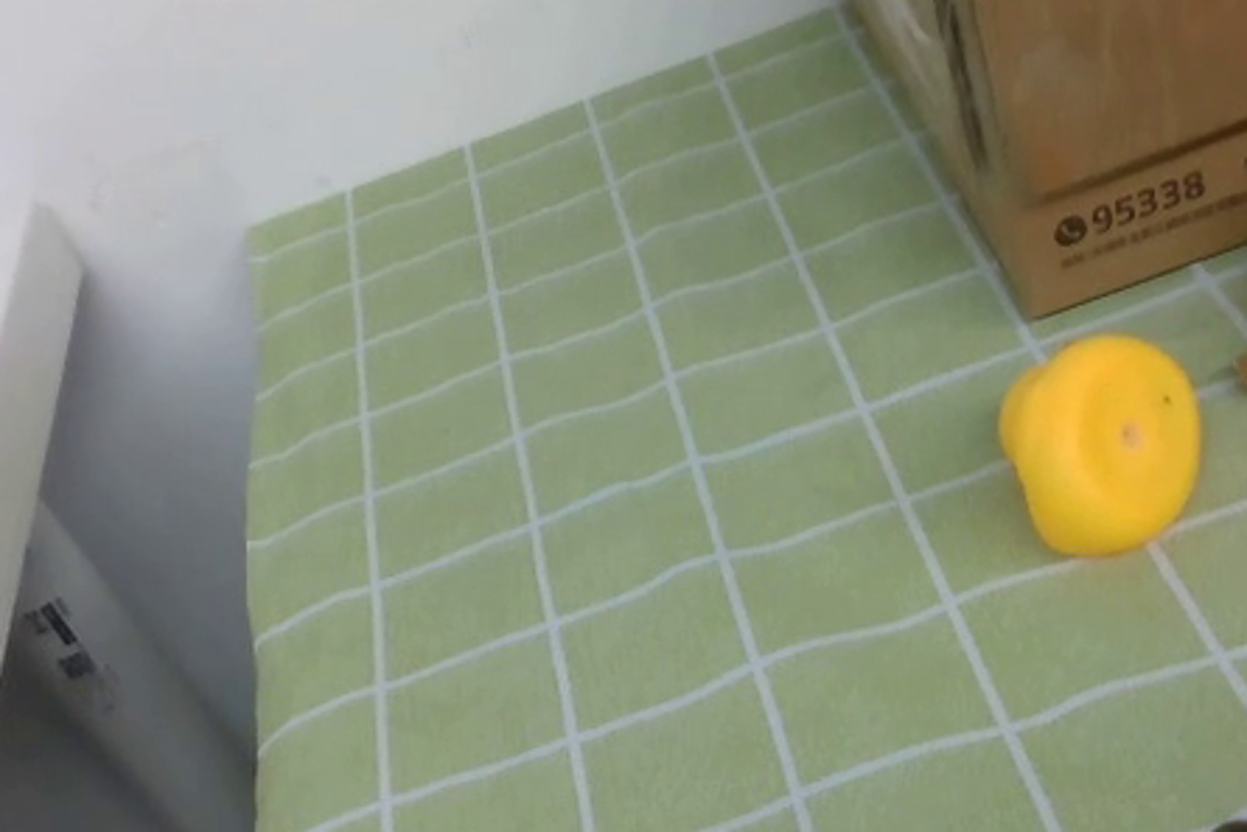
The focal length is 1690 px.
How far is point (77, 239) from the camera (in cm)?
63.7
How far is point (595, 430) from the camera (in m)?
0.493
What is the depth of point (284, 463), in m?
0.533
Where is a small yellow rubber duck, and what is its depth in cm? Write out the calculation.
Pixel: (1099, 427)
Opposite edges: (1068, 346), (1148, 540)
Span in the image = sqrt((1148 - 1068)**2 + (540 - 346)**2) = 210 px
Actual span ~ 4.8 cm
Depth = focal length * actual span / span in the image = 1690 * 4.8 / 210 = 38.6 cm
